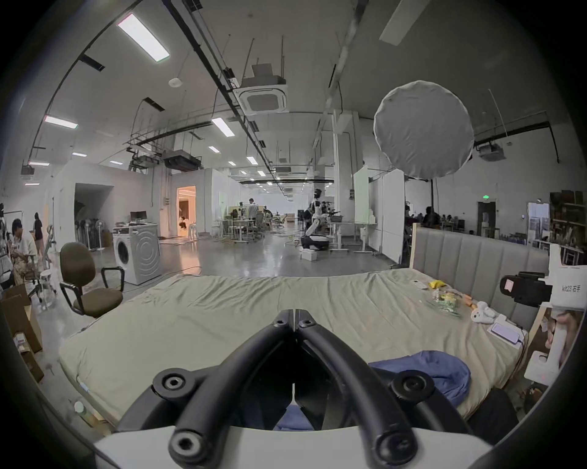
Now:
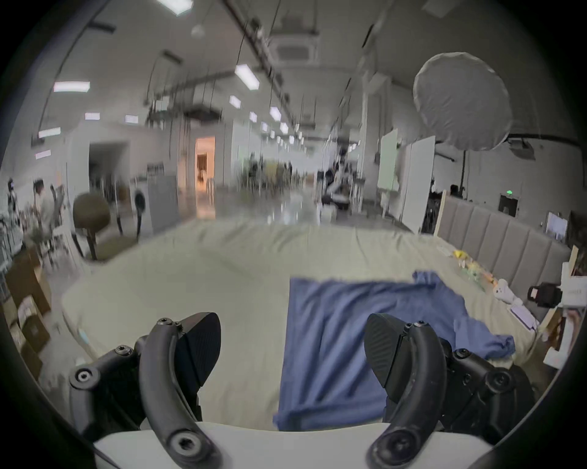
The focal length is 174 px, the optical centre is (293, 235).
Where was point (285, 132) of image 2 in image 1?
[263, 175]
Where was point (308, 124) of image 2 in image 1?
[284, 167]
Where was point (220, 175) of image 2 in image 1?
[201, 222]
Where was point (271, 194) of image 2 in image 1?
[252, 238]
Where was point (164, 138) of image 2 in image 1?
[147, 185]
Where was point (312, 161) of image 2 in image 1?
[291, 202]
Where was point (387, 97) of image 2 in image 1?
[357, 132]
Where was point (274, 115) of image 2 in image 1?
[251, 160]
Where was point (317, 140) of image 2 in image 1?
[294, 181]
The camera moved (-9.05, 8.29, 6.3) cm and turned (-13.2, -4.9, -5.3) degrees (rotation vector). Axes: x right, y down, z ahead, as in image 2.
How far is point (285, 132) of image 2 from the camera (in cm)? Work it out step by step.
Same point in image 1: (263, 175)
Lens distortion: too large to triangulate
Estimated depth ≈ 662.1 cm
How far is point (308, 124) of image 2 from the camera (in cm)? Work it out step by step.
Same point in image 1: (284, 167)
Lens distortion: too large to triangulate
Estimated depth ≈ 662.5 cm
